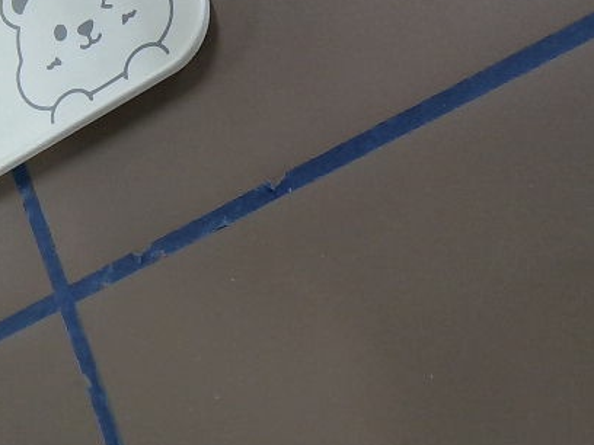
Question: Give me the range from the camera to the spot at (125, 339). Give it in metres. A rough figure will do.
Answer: Around 0.35 m

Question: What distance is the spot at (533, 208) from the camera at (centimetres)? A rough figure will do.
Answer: Around 28 cm

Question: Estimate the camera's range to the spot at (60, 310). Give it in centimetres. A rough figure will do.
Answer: Around 36 cm

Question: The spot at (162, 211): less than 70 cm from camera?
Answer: Yep

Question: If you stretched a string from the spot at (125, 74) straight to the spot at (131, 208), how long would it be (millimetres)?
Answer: Around 70 mm

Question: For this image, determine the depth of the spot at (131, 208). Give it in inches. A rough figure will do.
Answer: Around 14 in

